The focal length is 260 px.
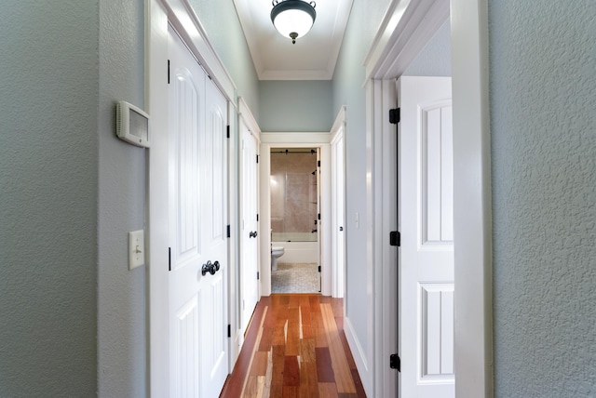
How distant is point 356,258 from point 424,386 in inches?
33.7

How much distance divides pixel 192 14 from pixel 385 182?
1246mm

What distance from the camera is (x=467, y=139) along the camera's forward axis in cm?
65

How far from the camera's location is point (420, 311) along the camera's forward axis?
144cm

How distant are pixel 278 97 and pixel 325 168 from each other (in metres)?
1.07

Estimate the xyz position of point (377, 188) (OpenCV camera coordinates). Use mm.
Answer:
(444, -60, 1458)

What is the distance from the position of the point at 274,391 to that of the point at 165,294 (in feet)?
3.91

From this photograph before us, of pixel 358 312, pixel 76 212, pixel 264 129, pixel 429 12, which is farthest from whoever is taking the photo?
pixel 264 129

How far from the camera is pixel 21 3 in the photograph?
0.67 meters

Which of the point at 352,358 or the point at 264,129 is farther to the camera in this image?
the point at 264,129

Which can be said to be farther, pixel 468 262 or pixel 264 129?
pixel 264 129

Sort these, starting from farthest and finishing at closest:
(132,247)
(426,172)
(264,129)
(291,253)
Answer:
(291,253)
(264,129)
(426,172)
(132,247)

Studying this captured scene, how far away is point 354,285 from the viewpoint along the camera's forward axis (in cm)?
210

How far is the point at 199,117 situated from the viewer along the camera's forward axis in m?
1.39

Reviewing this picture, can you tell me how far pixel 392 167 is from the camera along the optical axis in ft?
4.78

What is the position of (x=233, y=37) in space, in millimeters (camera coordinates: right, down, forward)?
(-505, -1260, 2041)

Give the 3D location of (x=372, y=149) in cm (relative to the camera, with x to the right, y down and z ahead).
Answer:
(42, -28, 148)

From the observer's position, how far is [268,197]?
326cm

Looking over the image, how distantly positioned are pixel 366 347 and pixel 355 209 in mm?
951

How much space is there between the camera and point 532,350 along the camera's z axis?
0.50 m

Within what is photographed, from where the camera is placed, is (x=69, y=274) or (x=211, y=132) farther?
(x=211, y=132)

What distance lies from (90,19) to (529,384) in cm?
128

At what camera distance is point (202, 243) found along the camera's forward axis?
1.43 metres
